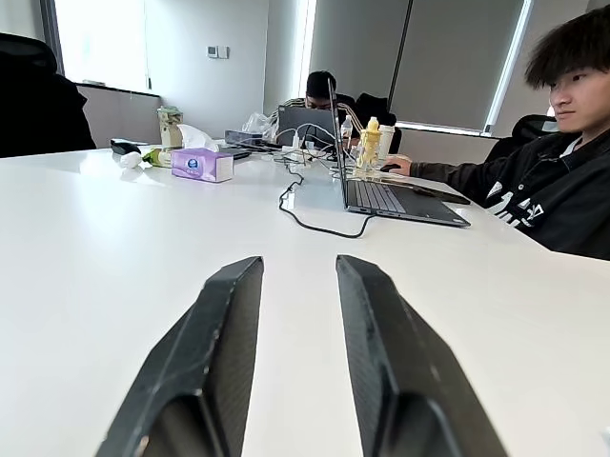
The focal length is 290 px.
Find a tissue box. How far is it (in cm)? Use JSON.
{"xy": [202, 167], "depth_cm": 72.8}
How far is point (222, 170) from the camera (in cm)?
76.1
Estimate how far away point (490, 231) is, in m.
0.662
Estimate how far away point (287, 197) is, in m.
0.701
